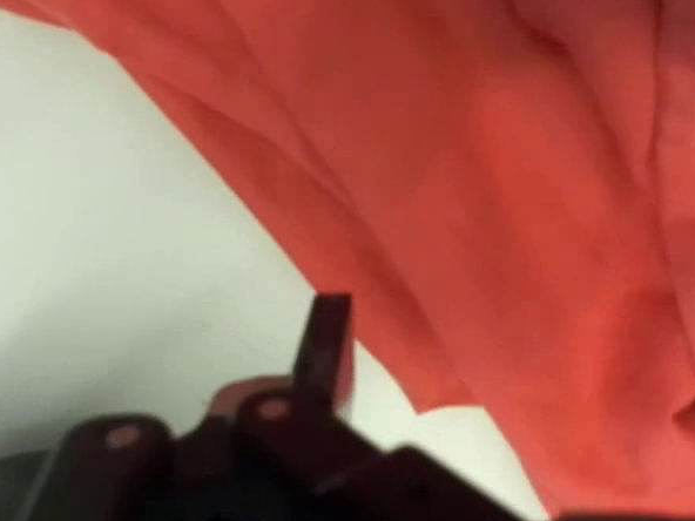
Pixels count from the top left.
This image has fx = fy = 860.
If I drew a straight line from pixel (72, 7) to pixel (298, 207), how long would it be?
A. 7.1 cm B. 3.3 cm C. 1.6 cm
A
Is the camera closer to pixel (11, 258) than to pixel (72, 7)?
A. Yes B. No
B
How much distance separates the camera from pixel (298, 207)?
A. 11.0 cm B. 22.0 cm
B
